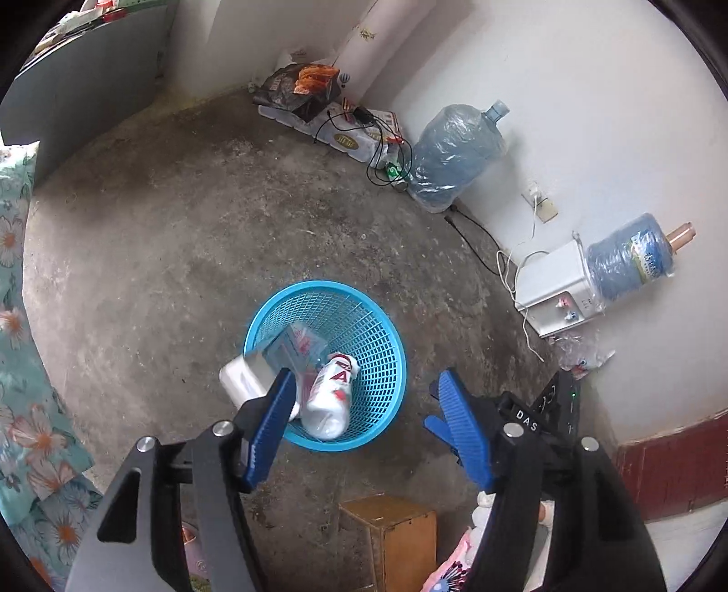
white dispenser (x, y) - <559, 291>
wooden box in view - Yes
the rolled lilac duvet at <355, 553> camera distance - Not visible
